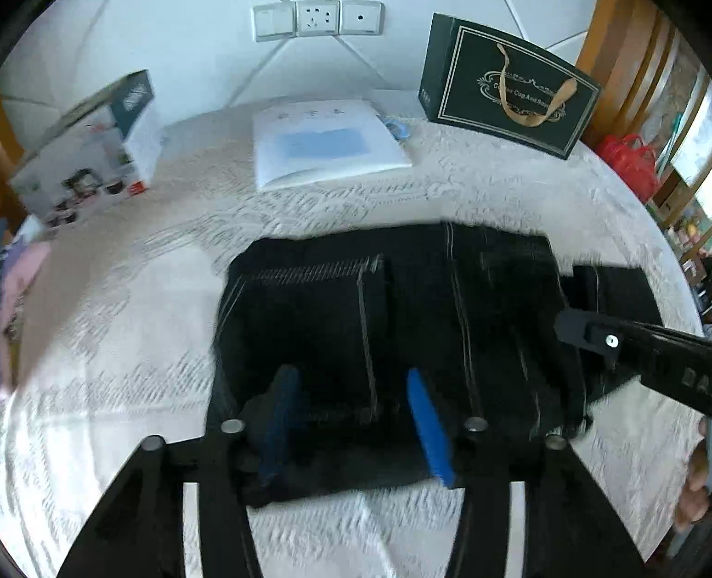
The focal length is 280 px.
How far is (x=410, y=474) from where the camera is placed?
0.429 feet

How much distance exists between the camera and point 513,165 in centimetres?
32.0

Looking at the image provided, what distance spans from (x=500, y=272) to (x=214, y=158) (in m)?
0.343

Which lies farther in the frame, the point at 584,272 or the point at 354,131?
the point at 354,131

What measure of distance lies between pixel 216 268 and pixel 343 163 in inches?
6.68

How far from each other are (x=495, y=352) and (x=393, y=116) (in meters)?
0.351

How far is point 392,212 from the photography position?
25.8 cm

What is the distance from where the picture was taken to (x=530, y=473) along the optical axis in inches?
2.35

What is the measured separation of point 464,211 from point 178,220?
0.296 m

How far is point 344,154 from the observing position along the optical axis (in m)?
0.290

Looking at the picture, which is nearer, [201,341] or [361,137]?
[201,341]

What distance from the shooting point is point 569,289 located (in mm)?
204

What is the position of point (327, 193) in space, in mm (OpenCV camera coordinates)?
(-28, -94, 267)

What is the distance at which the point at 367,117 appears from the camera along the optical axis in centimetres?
33.1

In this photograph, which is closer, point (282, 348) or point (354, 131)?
point (282, 348)

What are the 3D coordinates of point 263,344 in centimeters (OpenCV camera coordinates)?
(-5.6, 3.4, 16.5)

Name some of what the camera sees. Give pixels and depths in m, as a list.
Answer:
- jeans (400, 327): 0.171 m

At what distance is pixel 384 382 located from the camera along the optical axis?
15.3cm
